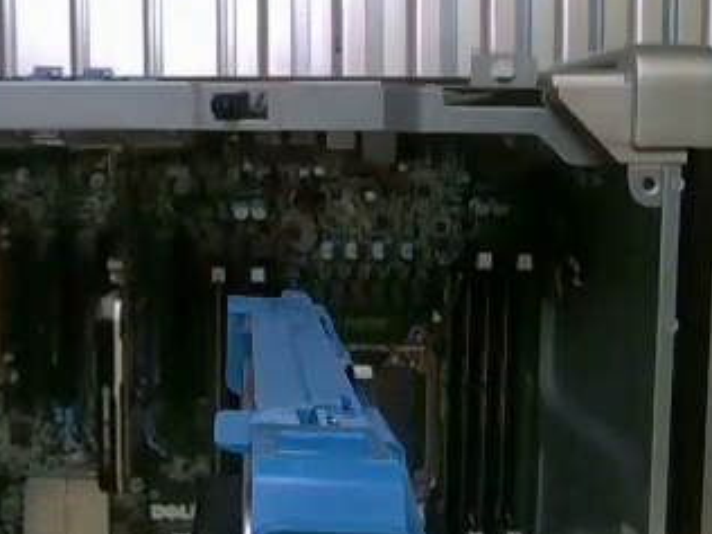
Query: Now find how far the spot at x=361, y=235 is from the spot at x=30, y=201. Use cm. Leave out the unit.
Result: 17.4
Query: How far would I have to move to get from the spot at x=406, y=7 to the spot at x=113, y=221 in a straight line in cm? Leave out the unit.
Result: 19.3
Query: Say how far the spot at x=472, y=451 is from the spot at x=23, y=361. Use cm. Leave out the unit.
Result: 24.4
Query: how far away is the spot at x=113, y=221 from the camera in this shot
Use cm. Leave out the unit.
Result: 45.5
